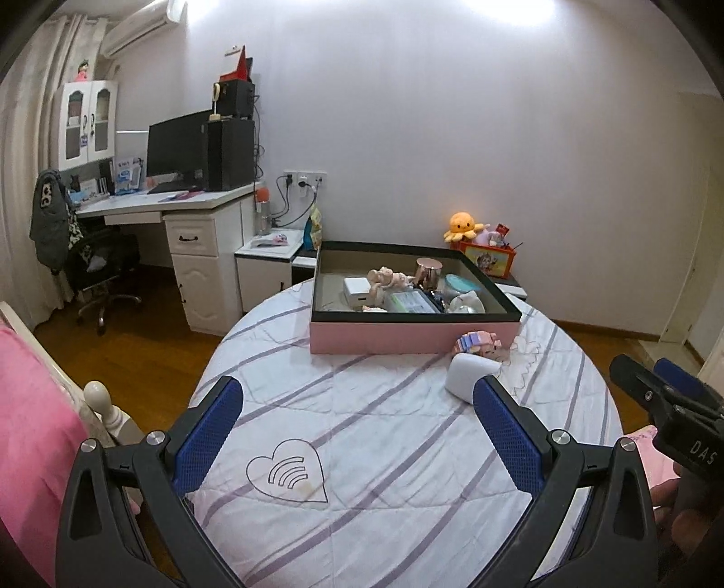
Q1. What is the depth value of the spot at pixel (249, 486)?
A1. Around 7 in.

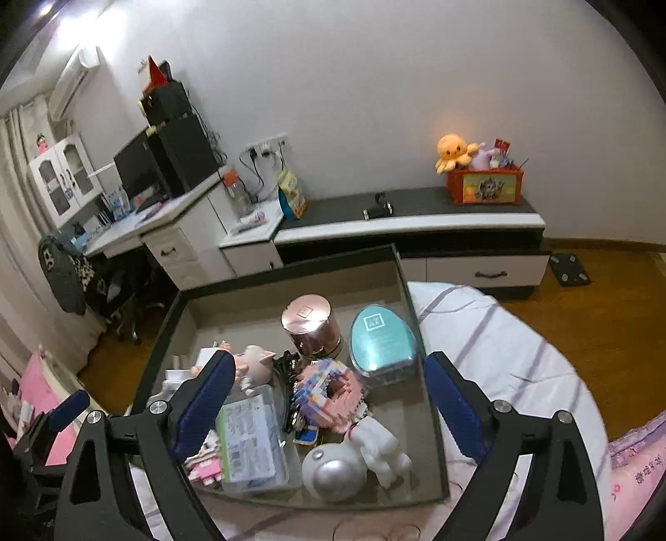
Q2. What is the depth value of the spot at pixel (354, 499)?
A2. Around 5 in.

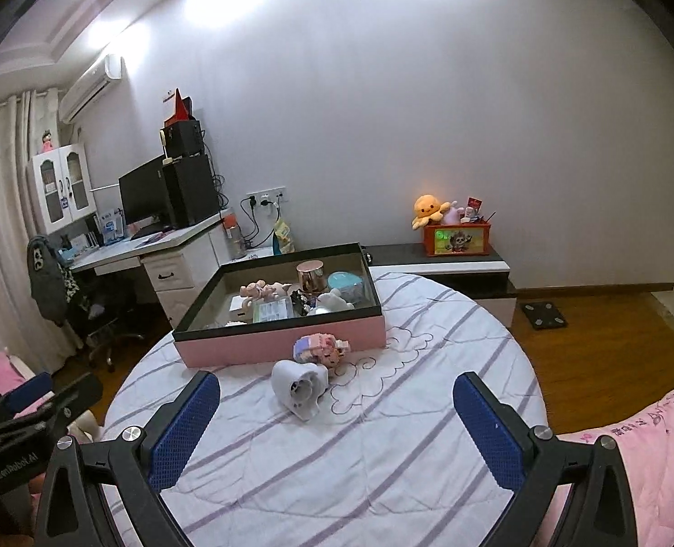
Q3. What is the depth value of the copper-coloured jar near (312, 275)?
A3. Around 18 in.

